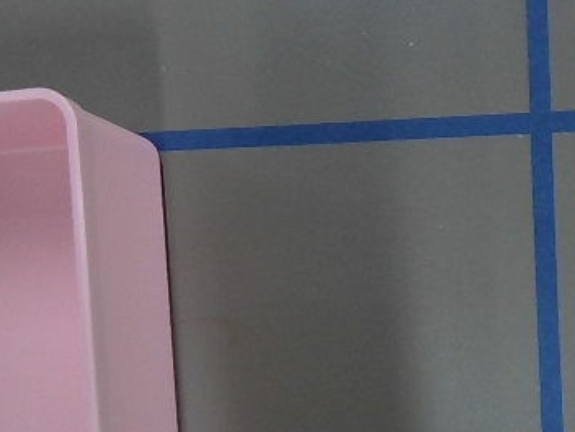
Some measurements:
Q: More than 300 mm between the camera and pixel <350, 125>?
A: Yes.
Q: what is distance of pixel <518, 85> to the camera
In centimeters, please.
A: About 35.0 cm.
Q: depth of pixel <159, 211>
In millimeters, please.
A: About 382 mm.
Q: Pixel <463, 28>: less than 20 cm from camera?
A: No.
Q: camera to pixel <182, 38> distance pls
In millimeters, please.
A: About 386 mm.
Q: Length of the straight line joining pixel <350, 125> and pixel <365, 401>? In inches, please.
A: About 5.3 in.
